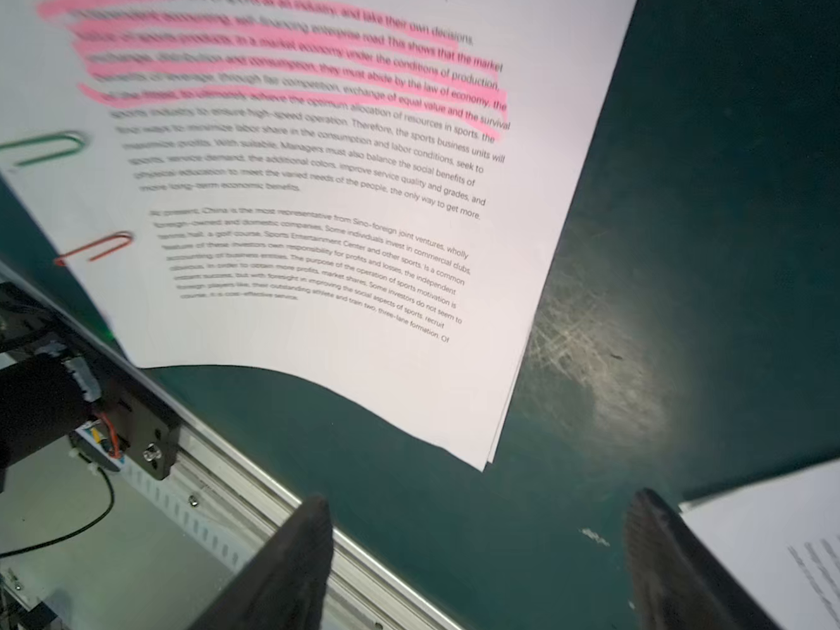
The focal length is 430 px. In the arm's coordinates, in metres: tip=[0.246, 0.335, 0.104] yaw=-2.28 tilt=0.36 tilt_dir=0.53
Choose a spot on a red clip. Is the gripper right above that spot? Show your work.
Red clip: at (95, 246)
Spot straight below the gripper: (556, 316)
Offset right in the picture ≈ -0.324 m
Offset up in the picture ≈ -0.004 m
Picture right, in the arm's axes = (cos(yaw), sin(yaw)) = (cos(-2.28), sin(-2.28)) = (-0.651, -0.759)
Picture up, in the arm's axes = (-sin(yaw), cos(yaw)) = (0.759, -0.651)
Move = offset right · picture right + offset up · picture up = -0.324 · (-0.651, -0.759) + (-0.004) · (0.759, -0.651) = (0.208, 0.249) m
Goal = tip + move = (0.246, 0.335) + (0.208, 0.249) = (0.454, 0.584) m
Length of the move = √(0.208² + 0.249²) = 0.324 m
Lined up (within 0.02 m)? 0.324 ≥ 0.02, so no
